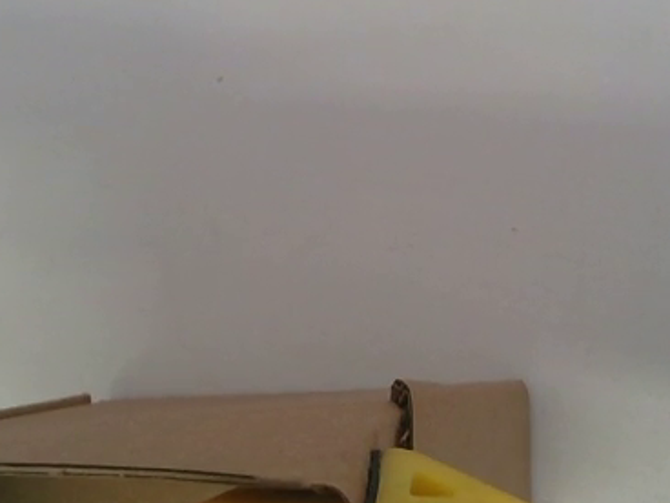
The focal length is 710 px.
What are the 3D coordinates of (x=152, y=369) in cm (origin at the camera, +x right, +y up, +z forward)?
(-6.5, -4.2, 25.9)

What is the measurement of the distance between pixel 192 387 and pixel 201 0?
0.156 metres

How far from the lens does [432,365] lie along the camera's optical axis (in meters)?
0.214

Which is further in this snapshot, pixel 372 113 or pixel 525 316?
pixel 372 113

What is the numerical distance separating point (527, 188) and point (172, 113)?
0.147 meters

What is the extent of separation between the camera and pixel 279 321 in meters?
0.241

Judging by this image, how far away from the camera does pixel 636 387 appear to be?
187mm

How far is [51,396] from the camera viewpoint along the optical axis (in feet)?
0.906

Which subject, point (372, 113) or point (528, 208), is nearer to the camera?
point (528, 208)

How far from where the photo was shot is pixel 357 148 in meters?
0.243

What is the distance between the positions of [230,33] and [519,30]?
0.116m

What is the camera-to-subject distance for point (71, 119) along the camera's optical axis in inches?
12.17

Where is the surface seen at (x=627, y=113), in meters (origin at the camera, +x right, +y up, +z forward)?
(0.087, 0.041, 0.205)

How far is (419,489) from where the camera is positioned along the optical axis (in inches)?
3.28

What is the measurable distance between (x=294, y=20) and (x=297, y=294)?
0.106 m

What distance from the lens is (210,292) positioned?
0.839ft

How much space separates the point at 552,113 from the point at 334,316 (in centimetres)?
9.4

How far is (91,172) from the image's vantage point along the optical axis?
0.971 ft

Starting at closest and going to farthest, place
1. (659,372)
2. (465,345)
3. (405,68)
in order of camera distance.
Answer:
1. (659,372)
2. (465,345)
3. (405,68)

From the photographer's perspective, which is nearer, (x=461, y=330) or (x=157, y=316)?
(x=461, y=330)

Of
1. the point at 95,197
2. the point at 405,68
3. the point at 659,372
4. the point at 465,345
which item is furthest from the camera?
the point at 95,197

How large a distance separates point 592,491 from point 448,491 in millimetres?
125

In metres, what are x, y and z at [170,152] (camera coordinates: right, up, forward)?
(-0.064, 0.039, 0.280)
